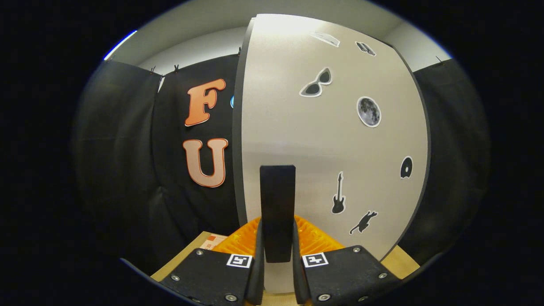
> How far does the black vertical bar handle at x=277, y=191 lie from the point of view of this shot? No need to be exact. Spell it out.
twelve centimetres
> Any idea how far the black vertical bar handle at x=277, y=191 is from the spot at x=308, y=257? No need to be exact. Spell it out.
seven centimetres
> The spot at x=308, y=257 and the spot at x=234, y=245: which of them is farther from the lens?
the spot at x=234, y=245
> The spot at x=340, y=77 vs the spot at x=206, y=116: is the first one farther from the camera? (yes/no)
no
> how far the spot at x=340, y=77 from the shoe cabinet door at x=326, y=138
No need to be exact. Spell it out.
eleven centimetres
> Of the two, the spot at x=288, y=96 and the spot at x=161, y=183, which is closest to the camera?
the spot at x=288, y=96
